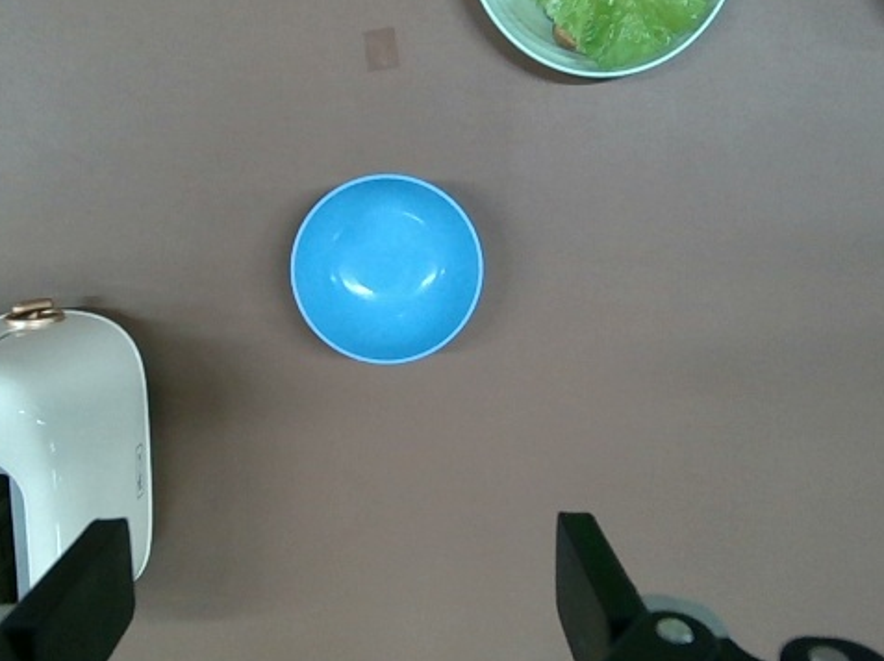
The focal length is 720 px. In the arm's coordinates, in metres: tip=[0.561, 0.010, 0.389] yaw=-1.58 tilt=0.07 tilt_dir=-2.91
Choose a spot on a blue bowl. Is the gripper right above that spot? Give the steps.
Blue bowl: at (384, 269)
Going straight down, the gripper lands at: (371, 260)
Error right in the picture: about 0.010 m
Error up in the picture: about -0.007 m
Picture right, in the arm's axes = (cos(yaw), sin(yaw)) = (cos(-1.58), sin(-1.58)) = (-0.009, -1.000)
Picture up, in the arm's axes = (-sin(yaw), cos(yaw)) = (1.000, -0.009)
Move = error right * picture right + error up * picture up = 0.010 * (-0.009, -1.000) + (-0.007) * (1.000, -0.009) = (-0.007, -0.010) m
New position = tip + move = (0.561, 0.010) + (-0.007, -0.010) = (0.554, 0.000) m
Distance to move = sqrt((-0.007)^2 + (-0.010)^2) = 0.012 m
Lined up (within 0.02 m)? 0.012 < 0.02, so yes
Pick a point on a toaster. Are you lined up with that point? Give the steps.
Toaster: at (19, 421)
Going straight down, the gripper lands at: (371, 260)
Error right in the picture: about -0.200 m
Error up in the picture: about -0.065 m
Picture right, in the arm's axes = (cos(yaw), sin(yaw)) = (cos(-1.58), sin(-1.58)) = (-0.009, -1.000)
Picture up, in the arm's axes = (-sin(yaw), cos(yaw)) = (1.000, -0.009)
Move = error right * picture right + error up * picture up = -0.200 * (-0.009, -1.000) + (-0.065) * (1.000, -0.009) = (-0.063, 0.201) m
New position = tip + move = (0.561, 0.010) + (-0.063, 0.201) = (0.498, 0.211) m
Distance to move = sqrt((-0.063)^2 + 0.201^2) = 0.211 m
Lined up (within 0.02 m)? 0.211 >= 0.02, so no
